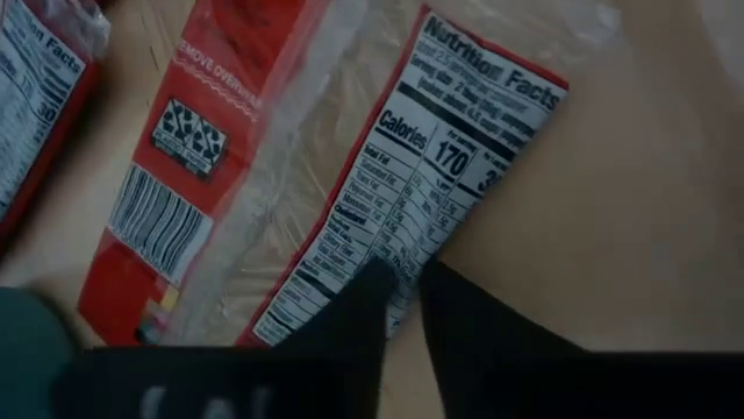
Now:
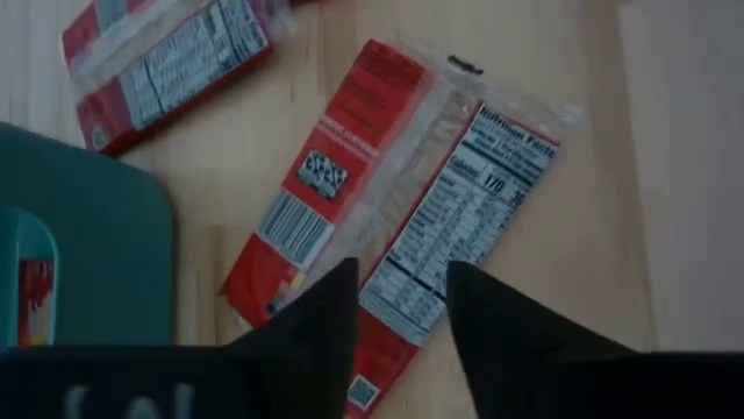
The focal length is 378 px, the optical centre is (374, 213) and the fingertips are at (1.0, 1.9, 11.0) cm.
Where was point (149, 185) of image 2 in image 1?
[27, 300]
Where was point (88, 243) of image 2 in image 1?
out of view
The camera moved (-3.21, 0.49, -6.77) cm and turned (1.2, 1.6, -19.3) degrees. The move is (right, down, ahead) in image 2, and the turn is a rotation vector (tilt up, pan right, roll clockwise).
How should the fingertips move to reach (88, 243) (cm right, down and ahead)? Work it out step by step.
Match in image 1: out of view, so can't triangulate
Estimated depth ~ 18.0 cm
Right of the camera ~ -13.8 cm
Down from the camera ~ 1.5 cm
Offset = (right, down, depth) - fingertips = (-13.8, 1.5, 18.0) - (1.0, 1.9, 11.0) = (-14.8, -0.4, 7.0) cm
Between the fingers? no
